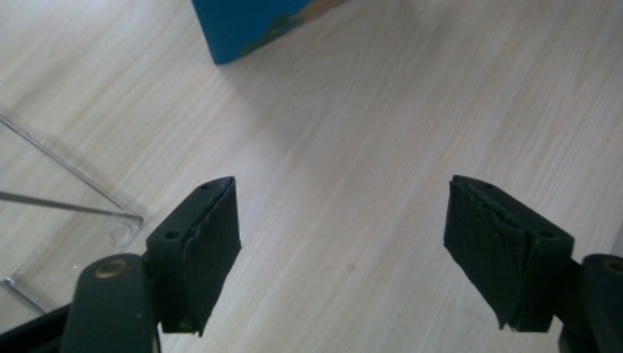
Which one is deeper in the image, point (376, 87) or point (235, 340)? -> Point (376, 87)
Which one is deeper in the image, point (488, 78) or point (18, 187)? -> Point (488, 78)
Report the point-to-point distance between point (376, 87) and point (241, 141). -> About 111 mm
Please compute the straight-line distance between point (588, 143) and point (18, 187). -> About 418 mm
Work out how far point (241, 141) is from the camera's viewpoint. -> About 232 mm
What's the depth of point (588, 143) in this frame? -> About 244 mm
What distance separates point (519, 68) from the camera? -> About 256 mm
